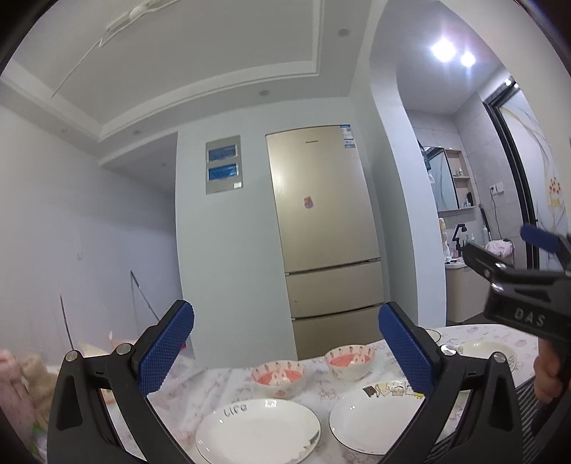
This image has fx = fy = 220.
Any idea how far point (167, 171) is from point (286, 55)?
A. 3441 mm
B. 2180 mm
B.
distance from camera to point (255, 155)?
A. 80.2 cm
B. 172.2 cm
B.
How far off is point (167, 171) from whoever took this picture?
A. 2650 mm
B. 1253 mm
A.
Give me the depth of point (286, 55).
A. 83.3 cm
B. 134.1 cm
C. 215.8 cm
B.
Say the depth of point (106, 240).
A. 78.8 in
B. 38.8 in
A.
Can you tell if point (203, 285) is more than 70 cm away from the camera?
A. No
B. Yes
B.
